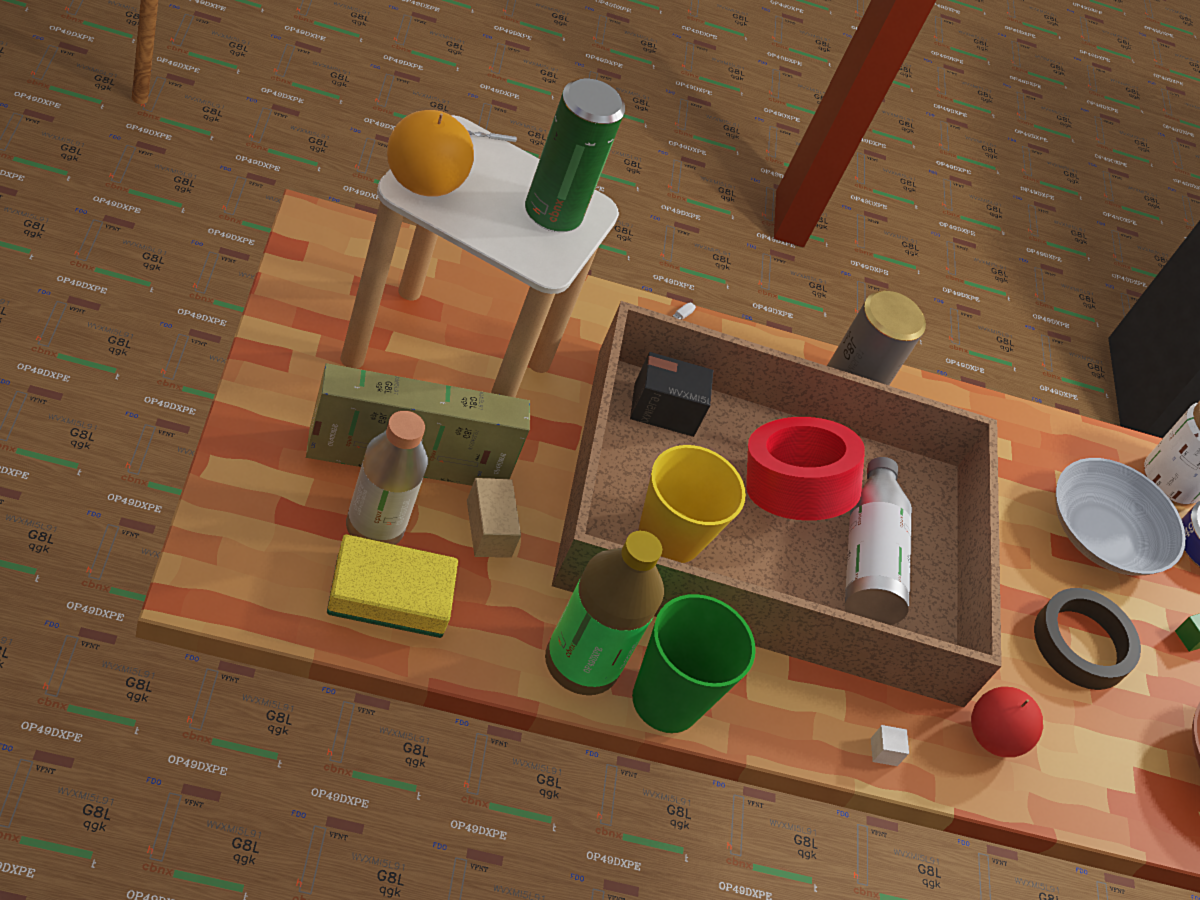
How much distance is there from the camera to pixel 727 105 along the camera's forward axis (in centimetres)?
337.8

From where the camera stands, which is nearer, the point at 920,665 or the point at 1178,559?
the point at 920,665

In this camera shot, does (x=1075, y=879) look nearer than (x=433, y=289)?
No

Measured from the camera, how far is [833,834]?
7.855 ft

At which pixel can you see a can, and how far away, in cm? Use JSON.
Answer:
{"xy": [574, 154], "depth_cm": 137.3}

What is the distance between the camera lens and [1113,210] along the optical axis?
3537mm

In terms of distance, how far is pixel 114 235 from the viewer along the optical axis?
8.862 feet

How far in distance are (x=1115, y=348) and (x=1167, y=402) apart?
0.285 metres

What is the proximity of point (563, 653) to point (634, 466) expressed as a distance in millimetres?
259

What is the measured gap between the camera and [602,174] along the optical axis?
313.7 cm

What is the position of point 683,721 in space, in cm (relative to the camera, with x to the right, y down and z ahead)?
(7.1, 23.0, 140.8)

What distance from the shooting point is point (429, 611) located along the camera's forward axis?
139.9 centimetres

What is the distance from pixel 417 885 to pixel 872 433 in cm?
90.6

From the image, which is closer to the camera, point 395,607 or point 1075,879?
point 395,607

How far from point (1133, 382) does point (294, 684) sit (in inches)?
66.61

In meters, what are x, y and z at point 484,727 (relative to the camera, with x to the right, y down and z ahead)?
(-0.162, 0.390, 2.339)

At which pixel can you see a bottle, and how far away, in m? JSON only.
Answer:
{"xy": [606, 616], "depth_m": 1.339}

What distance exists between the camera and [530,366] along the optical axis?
1.643 metres

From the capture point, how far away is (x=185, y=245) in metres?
2.731
